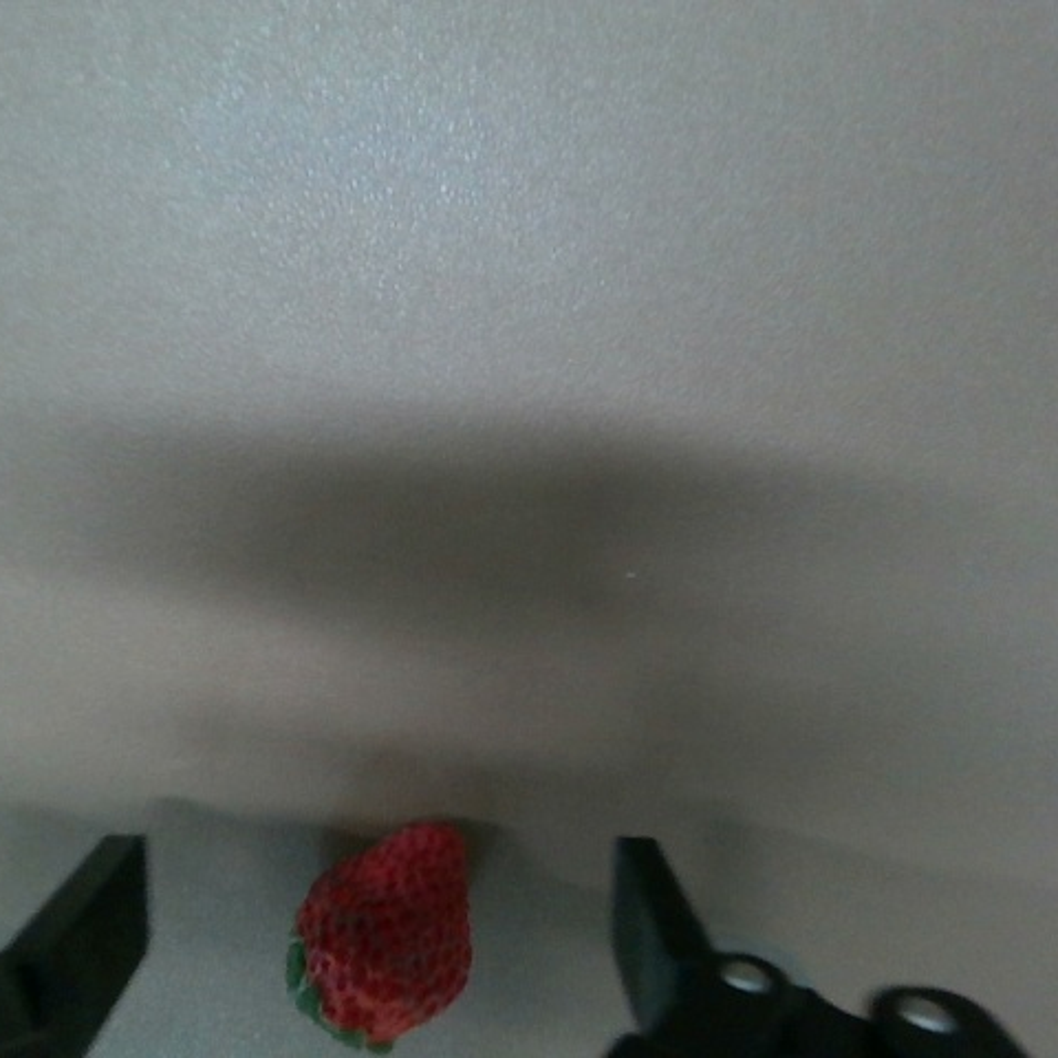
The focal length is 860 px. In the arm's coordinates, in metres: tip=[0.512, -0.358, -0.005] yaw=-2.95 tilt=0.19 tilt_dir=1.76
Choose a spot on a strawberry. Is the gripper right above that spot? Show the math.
Strawberry: pixel (380, 948)
Where the gripper would land: (380, 861)
Gap right in the picture ≈ 0.001 m
Gap up in the picture ≈ -0.001 m
Picture right, in the arm's axes = (cos(yaw), sin(yaw)) = (cos(-2.95), sin(-2.95)) = (-0.982, -0.190)
Picture up, in the arm's axes = (-sin(yaw), cos(yaw)) = (0.190, -0.982)
Move = gap right · picture right + gap up · picture up = 0.001 · (-0.982, -0.190) + (-0.001) · (0.190, -0.982) = (-0.001, 0.001) m
Target = tip + move = (0.512, -0.358) + (-0.001, 0.001) = (0.511, -0.357) m
Length of the move = √((-0.001)² + 0.001²) = 0.001 m
Lined up (within 0.02 m)? 0.001 < 0.02, so yes
